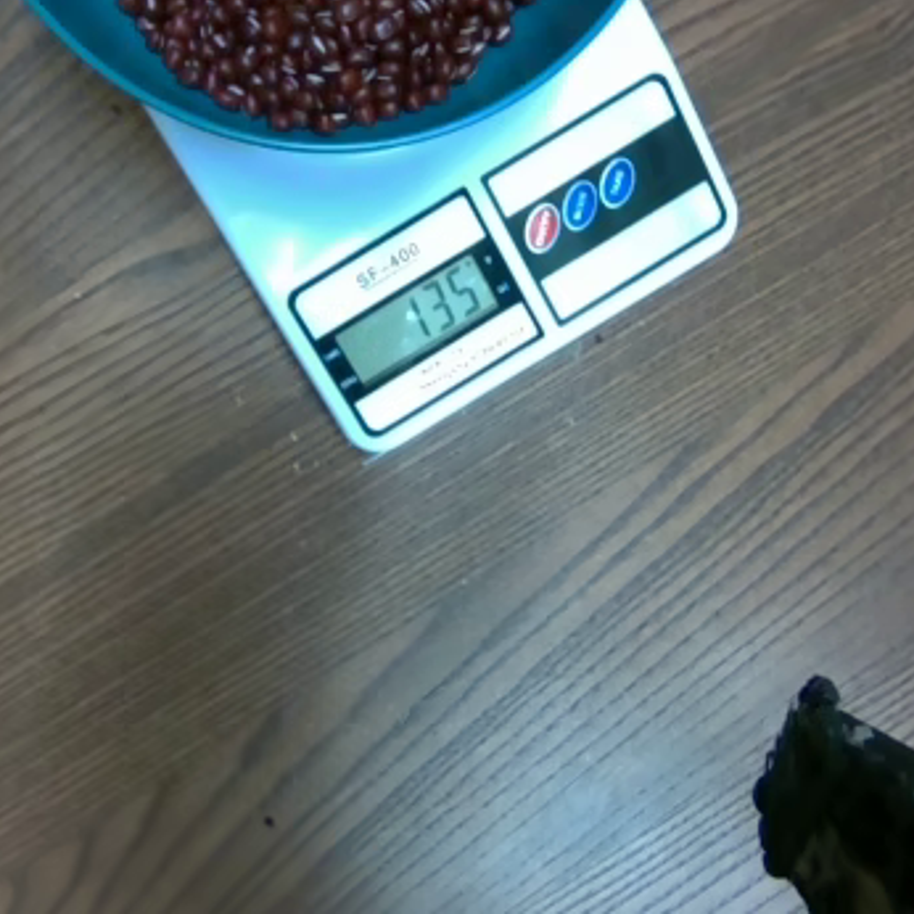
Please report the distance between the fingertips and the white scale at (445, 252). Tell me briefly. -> About 8.2 inches straight-line.
